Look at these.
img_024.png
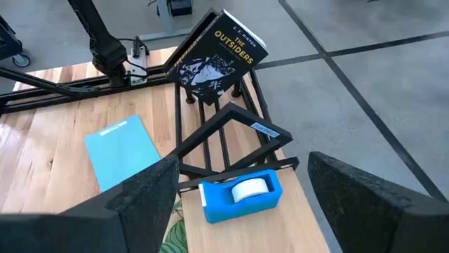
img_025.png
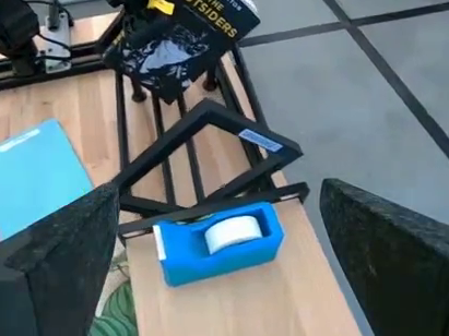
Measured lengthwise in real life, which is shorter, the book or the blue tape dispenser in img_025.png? the blue tape dispenser
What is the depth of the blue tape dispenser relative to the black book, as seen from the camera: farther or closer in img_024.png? closer
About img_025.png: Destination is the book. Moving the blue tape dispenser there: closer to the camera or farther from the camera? farther
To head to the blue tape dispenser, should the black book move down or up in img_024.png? down
